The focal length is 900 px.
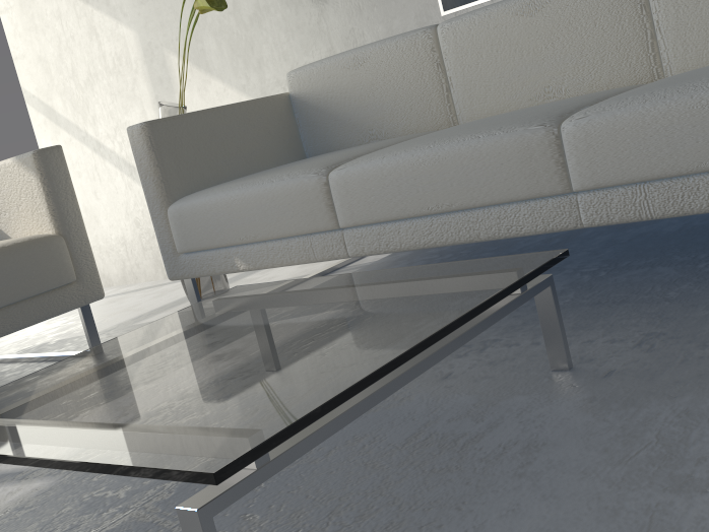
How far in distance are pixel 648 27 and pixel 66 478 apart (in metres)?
1.61

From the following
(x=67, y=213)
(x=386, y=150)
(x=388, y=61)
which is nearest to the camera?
(x=386, y=150)

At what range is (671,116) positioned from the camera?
5.08 ft

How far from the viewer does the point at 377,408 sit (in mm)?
1466

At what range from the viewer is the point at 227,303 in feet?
5.46

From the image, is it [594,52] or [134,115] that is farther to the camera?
[134,115]

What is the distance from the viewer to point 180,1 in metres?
3.29

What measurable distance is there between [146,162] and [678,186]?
1387 millimetres

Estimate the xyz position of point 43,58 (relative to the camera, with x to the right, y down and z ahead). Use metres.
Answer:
(-1.36, -0.91, 3.87)

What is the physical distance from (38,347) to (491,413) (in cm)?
198

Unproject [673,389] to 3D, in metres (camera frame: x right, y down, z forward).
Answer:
(0.43, 0.17, 1.25)

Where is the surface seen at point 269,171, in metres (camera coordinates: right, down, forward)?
(-0.22, -0.25, 2.34)

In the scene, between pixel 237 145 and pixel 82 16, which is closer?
pixel 237 145

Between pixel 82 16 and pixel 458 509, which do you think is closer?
pixel 458 509

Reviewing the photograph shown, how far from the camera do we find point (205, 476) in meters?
0.80

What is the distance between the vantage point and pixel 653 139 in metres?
1.58

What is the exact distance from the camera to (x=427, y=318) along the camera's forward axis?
1168 millimetres

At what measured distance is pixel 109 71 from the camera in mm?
3634

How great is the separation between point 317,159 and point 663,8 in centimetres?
88

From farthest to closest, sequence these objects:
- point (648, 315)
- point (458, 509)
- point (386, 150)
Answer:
point (386, 150) → point (648, 315) → point (458, 509)

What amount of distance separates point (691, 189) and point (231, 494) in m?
1.06

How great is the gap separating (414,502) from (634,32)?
1.46 m

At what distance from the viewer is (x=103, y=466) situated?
2.96 ft
